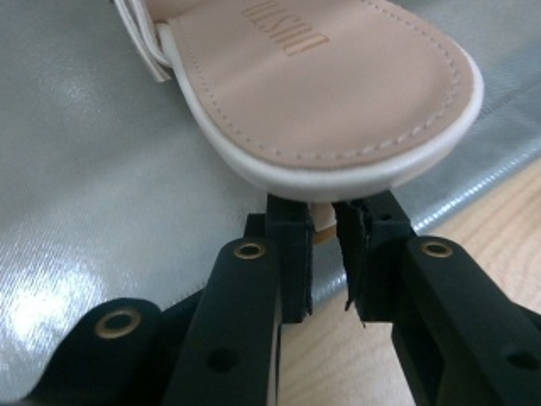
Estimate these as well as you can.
Point to the shiny grey fabric shelf, then give the depth in centimetres. (46,210), 15.3 centimetres
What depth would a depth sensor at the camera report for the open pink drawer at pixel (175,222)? I can't tell, because I don't see any open pink drawer.
